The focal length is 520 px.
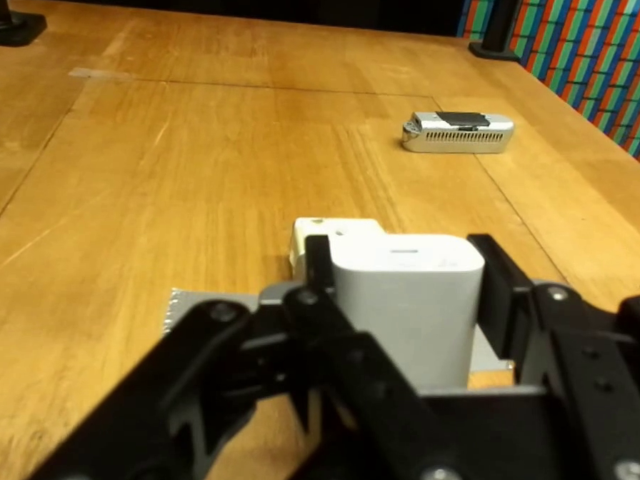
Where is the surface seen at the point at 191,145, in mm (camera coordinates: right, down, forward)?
(-92, -68, 376)

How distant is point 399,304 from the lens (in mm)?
147

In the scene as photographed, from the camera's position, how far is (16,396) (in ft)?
0.649

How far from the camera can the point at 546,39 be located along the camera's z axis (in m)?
0.872

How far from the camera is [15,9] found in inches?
23.22

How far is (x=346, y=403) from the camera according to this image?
0.266ft

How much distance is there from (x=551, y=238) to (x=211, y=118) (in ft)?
0.871

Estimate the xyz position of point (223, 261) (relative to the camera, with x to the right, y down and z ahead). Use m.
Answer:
(-0.050, 0.011, 0.275)

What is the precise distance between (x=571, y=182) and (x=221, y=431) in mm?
363

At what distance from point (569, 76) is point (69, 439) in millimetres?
1010

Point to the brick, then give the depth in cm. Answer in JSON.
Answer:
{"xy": [407, 320], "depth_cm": 14.9}

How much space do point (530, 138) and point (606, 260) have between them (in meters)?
0.174

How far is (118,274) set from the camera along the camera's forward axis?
258mm

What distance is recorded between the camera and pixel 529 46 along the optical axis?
0.876 metres

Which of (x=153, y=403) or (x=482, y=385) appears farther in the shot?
(x=482, y=385)

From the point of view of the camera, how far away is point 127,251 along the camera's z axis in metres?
0.274

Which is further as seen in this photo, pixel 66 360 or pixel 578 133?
pixel 578 133

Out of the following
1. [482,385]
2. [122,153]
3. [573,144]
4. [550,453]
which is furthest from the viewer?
[573,144]
